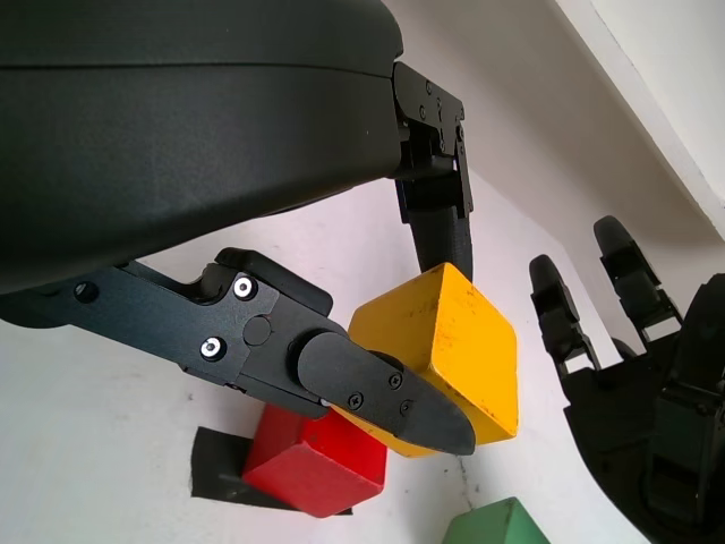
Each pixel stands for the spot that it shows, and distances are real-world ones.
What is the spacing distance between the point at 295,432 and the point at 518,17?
0.404m

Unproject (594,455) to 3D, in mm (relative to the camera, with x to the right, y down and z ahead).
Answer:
(125, 101, 237)

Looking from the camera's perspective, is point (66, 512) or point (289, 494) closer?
point (66, 512)

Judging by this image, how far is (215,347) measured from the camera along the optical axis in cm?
8.0

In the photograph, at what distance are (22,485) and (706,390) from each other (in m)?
0.262

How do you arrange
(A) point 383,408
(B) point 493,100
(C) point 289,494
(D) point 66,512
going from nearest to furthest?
(A) point 383,408 → (D) point 66,512 → (C) point 289,494 → (B) point 493,100

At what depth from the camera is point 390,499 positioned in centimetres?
23.2

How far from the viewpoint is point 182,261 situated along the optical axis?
0.651ft

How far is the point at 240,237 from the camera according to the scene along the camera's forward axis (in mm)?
225

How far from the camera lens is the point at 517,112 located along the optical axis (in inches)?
18.61

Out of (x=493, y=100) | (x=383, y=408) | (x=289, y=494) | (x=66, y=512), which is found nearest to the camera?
(x=383, y=408)

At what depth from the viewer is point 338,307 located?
0.252m

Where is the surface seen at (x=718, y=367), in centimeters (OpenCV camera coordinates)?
(15.7, 4.4, 19.4)

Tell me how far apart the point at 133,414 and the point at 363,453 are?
0.088 metres

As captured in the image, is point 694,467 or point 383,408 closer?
point 383,408

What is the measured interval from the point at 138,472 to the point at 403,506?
5.56 inches

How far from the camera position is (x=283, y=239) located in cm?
24.5

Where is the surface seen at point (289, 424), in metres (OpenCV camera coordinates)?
(-0.028, 0.061, 0.172)

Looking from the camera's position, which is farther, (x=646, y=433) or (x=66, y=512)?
(x=646, y=433)

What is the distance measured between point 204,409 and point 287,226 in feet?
0.361

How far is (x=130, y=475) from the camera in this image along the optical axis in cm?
15.3

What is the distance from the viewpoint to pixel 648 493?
21.6 cm

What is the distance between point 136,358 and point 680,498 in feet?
0.824
